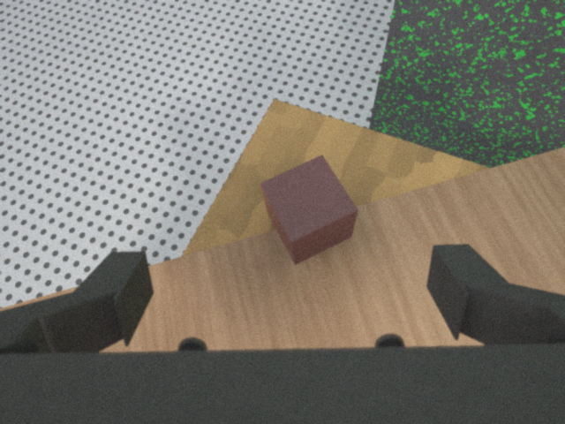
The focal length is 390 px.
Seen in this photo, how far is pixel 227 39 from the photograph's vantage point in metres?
1.202

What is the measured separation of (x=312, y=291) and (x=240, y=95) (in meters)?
1.003

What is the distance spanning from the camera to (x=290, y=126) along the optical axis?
21.7cm

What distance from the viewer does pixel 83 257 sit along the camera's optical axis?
92.8cm

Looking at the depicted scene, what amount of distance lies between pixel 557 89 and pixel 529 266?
495mm

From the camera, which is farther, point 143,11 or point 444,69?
point 143,11

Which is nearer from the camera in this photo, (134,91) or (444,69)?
(444,69)

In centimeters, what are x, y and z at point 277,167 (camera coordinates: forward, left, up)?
(20.6, 0.3, 2.3)

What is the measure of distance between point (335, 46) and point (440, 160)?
1063 millimetres

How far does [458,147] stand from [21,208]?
40.59 inches

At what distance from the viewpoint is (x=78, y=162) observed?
1.046 metres

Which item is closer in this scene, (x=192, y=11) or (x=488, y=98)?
(x=488, y=98)

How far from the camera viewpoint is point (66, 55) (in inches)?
48.18

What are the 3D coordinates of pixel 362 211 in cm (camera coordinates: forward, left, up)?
(19.1, -3.9, 0.0)

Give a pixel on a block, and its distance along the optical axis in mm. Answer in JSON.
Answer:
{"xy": [309, 208], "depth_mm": 160}

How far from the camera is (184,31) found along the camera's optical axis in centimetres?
123.0

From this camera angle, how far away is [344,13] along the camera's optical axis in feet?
3.975

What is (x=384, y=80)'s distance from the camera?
66.4cm
